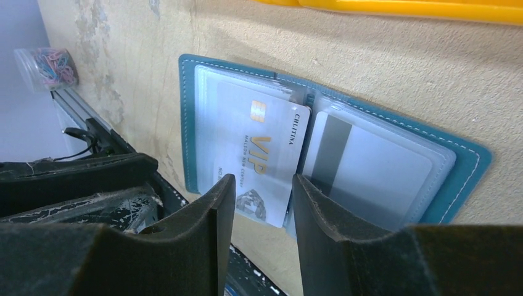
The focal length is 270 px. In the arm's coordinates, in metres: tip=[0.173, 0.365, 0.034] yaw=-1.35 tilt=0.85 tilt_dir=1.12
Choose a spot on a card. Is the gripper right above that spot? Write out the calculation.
Card: pixel (262, 123)
Going straight down, the gripper lands at: (274, 173)
Gap right in the image ~ -0.007 m
Gap up in the image ~ 0.030 m
Image right, in the arm's axes = (cos(yaw), sin(yaw)) = (cos(-1.35), sin(-1.35)) = (0.219, -0.976)
Image up, in the arm's axes = (-sin(yaw), cos(yaw)) = (0.976, 0.219)
Move = gap right * image right + gap up * image up = -0.007 * (0.219, -0.976) + 0.030 * (0.976, 0.219) = (0.028, 0.013) m
New position = tip + move = (0.173, 0.365) + (0.028, 0.013) = (0.201, 0.378) m
Length of the move = sqrt(0.028**2 + 0.013**2) = 0.031 m
Lined up (within 0.02 m)? 0.031 >= 0.02, so no
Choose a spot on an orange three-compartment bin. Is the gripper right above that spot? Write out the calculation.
Orange three-compartment bin: pixel (507, 13)
Going straight down, the gripper lands at: (274, 173)
Gap right in the image ~ 0.084 m
Gap up in the image ~ 0.078 m
Image right, in the arm's axes = (cos(yaw), sin(yaw)) = (cos(-1.35), sin(-1.35)) = (0.219, -0.976)
Image up, in the arm's axes = (-sin(yaw), cos(yaw)) = (0.976, 0.219)
Move = gap right * image right + gap up * image up = 0.084 * (0.219, -0.976) + 0.078 * (0.976, 0.219) = (0.095, -0.065) m
New position = tip + move = (0.173, 0.365) + (0.095, -0.065) = (0.268, 0.300) m
Length of the move = sqrt(0.095**2 + (-0.065)**2) = 0.115 m
Lined up (within 0.02 m)? 0.115 >= 0.02, so no
